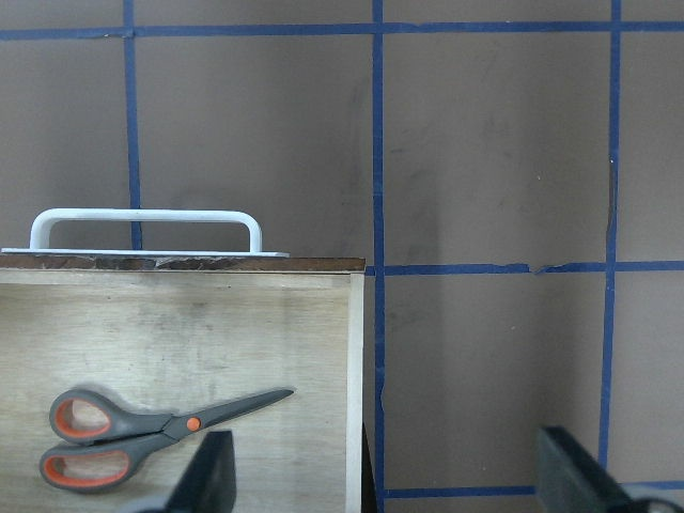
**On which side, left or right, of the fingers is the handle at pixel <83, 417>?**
left

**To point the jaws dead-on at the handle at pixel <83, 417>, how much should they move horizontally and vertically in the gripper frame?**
219mm to the left, 90mm down

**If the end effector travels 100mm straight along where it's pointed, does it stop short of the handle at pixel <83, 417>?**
yes

